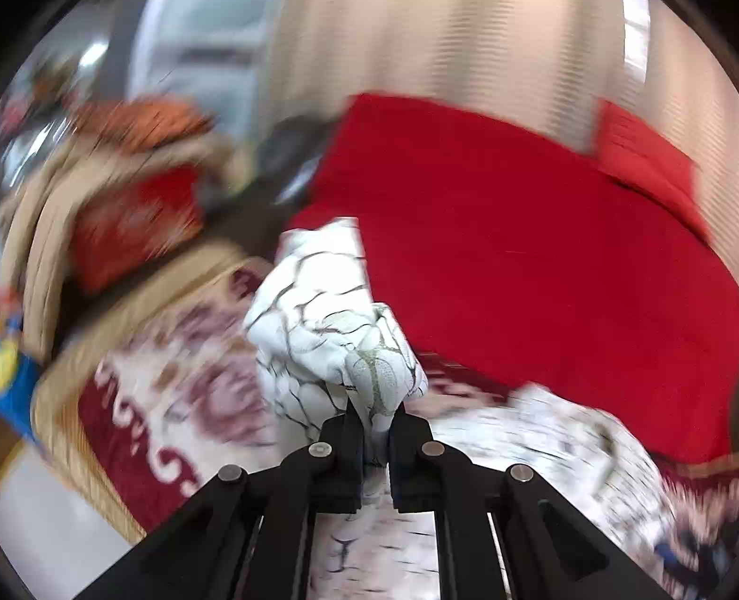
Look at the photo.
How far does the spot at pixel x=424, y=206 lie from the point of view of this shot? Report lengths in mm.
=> 539
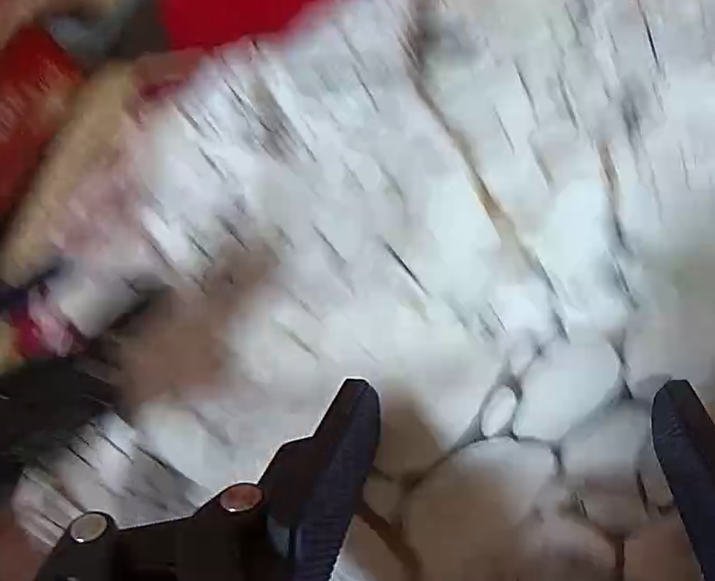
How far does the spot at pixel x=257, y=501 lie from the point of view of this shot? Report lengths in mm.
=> 85
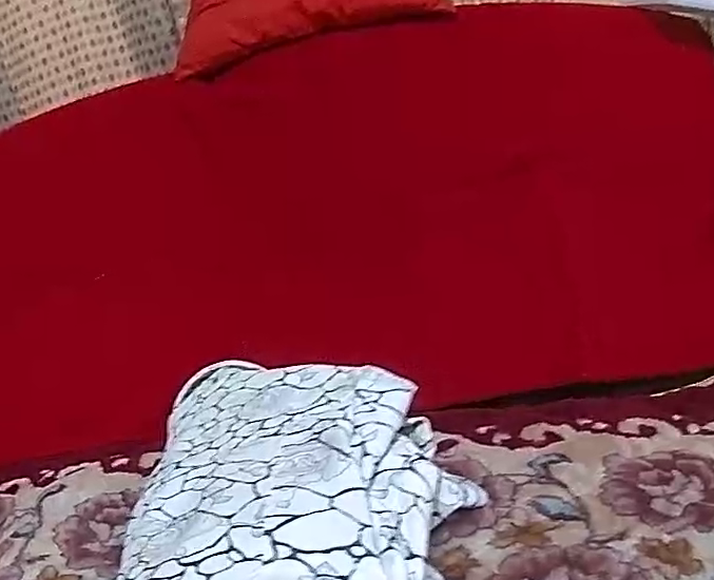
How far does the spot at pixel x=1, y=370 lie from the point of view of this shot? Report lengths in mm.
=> 820
